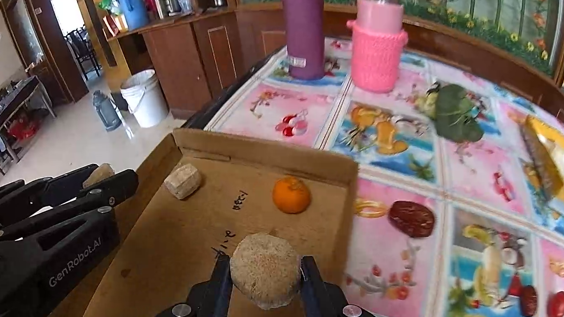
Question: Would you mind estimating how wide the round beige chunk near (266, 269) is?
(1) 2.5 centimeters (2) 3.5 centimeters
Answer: (2)

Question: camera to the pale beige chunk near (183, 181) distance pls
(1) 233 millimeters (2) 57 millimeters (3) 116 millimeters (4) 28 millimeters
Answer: (1)

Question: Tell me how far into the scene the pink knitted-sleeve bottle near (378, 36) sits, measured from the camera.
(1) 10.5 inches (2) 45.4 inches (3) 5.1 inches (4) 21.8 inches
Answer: (1)

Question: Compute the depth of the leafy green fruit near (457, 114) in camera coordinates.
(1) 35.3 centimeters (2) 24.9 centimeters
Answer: (2)

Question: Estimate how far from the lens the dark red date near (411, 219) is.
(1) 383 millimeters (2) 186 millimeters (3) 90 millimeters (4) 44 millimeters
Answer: (2)

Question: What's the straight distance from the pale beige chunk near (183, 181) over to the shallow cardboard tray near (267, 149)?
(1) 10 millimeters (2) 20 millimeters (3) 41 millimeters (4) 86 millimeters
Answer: (4)

